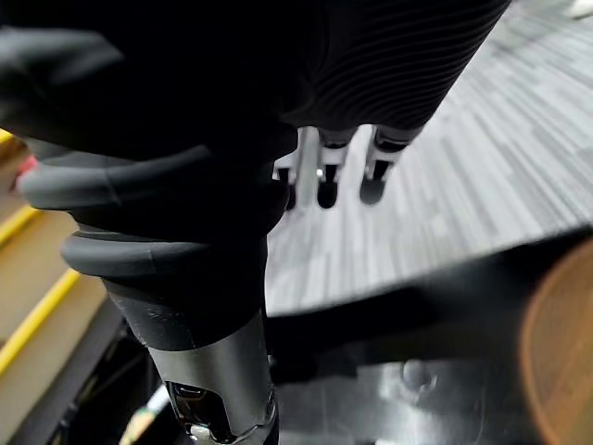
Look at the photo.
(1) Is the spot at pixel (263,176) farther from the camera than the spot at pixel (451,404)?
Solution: no
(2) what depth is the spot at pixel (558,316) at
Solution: Depth: 9.9 cm.
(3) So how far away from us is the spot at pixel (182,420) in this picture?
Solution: The camera is 7.9 cm from the spot at pixel (182,420).
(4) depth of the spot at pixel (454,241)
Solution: 73.4 cm or so.
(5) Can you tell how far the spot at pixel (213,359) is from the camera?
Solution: Maybe 6.9 cm.
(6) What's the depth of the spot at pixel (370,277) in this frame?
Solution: The spot at pixel (370,277) sits about 84.8 cm away.
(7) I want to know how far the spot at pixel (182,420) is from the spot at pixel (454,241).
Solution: Straight line: 80.2 cm.
